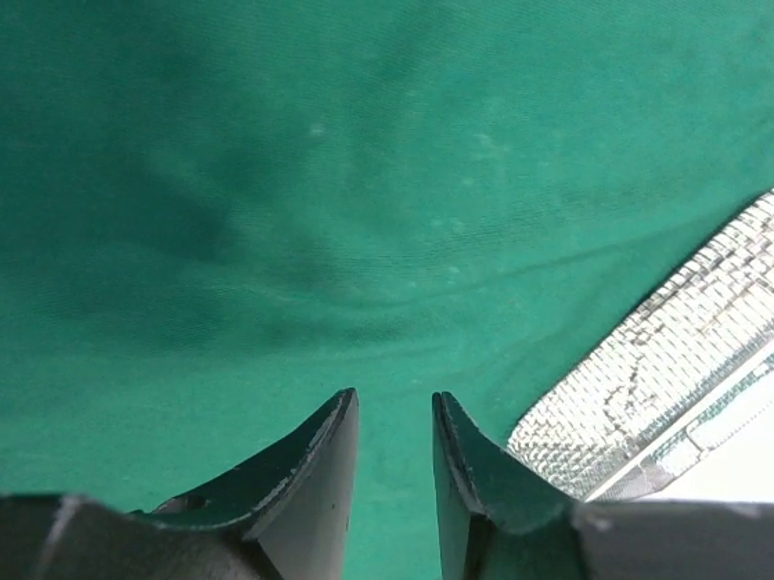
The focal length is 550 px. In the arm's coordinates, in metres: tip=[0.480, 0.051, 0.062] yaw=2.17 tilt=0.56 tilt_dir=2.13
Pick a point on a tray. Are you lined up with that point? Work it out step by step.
Tray: at (695, 346)
Where the gripper would land: (324, 294)
Error right in the image ≈ 0.193 m
Error up in the image ≈ -0.116 m
Image right, in the arm's axes = (cos(yaw), sin(yaw)) = (cos(2.17), sin(2.17)) = (-0.564, 0.826)
Image up, in the arm's axes = (-sin(yaw), cos(yaw)) = (-0.826, -0.564)
Move = error right × image right + error up × image up = 0.193 × (-0.564, 0.826) + (-0.116) × (-0.826, -0.564) = (-0.013, 0.225) m
Goal = tip + move = (0.480, 0.051) + (-0.013, 0.225) = (0.467, 0.276) m
Distance to move = √((-0.013)² + 0.225²) = 0.225 m
Lined up (within 0.02 m)? 0.225 ≥ 0.02, so no
